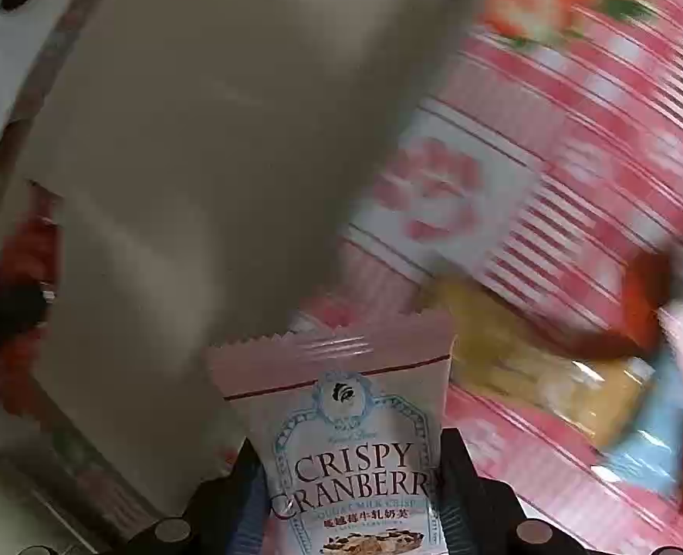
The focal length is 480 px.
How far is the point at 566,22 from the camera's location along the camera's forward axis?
197mm

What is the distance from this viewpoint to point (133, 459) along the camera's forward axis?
0.264m

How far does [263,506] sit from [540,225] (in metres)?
0.167

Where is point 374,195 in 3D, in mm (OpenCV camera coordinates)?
(16, -40, 228)

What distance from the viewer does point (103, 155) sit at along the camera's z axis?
0.905 ft

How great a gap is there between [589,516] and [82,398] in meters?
0.305

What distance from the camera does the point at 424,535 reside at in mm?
105

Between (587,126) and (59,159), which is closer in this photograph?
(587,126)

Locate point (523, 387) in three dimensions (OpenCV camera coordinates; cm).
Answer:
(7.8, 4.6, 19.0)

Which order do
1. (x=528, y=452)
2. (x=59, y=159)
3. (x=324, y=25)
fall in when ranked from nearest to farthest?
(x=528, y=452), (x=324, y=25), (x=59, y=159)

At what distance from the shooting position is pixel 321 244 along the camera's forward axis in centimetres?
23.3

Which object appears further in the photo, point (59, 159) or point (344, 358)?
point (59, 159)

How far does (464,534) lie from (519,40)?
0.222 meters

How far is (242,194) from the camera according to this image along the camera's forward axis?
0.801 ft

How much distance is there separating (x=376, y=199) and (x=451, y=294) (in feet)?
0.192

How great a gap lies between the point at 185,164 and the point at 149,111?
5.0cm

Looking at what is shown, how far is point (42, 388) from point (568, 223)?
34.9cm

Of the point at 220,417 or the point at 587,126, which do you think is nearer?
the point at 587,126

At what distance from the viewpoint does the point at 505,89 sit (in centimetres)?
21.2

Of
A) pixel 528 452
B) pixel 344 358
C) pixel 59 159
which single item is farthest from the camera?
pixel 59 159

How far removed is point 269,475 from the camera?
0.329 ft

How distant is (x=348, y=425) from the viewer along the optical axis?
3.87 inches

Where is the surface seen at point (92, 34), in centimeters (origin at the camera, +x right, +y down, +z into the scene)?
(-17.9, -18.0, 28.1)
